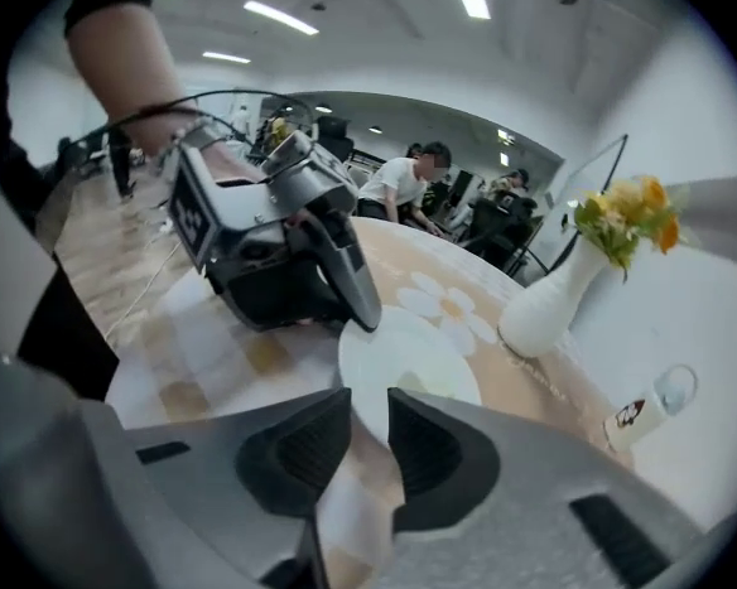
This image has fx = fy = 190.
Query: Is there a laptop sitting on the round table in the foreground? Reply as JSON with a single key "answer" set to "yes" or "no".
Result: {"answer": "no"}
Query: What distance separates the surface at (361, 131) from the camera?
Result: 372.3cm
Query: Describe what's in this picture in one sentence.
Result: A gripper's jaws reach toward a round table with a plate and a flower vase on it, while someone's arm works a second gripper at the left and people are busy in the room behind.
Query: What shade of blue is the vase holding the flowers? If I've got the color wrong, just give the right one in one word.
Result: White
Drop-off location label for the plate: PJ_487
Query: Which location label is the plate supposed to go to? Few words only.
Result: Location PJ_487
Query: Distance from camera: which is greater, the surface at (458, 273) or the plate at (405, 358)?
Result: the surface at (458, 273)
